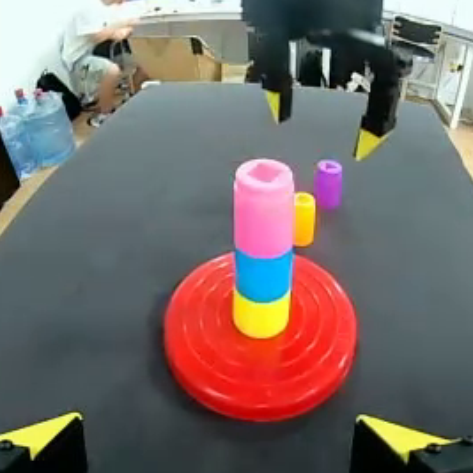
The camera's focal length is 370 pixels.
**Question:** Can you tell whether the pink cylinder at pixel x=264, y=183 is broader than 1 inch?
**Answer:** Yes

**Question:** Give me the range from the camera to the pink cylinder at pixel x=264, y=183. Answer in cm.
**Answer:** 20.8 centimetres

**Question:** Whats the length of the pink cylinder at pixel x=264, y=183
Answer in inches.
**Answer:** 2.5 inches

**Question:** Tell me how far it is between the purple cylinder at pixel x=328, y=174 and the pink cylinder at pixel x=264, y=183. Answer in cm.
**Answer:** 24.0 centimetres

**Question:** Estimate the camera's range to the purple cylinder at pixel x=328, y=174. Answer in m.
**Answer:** 0.413 metres

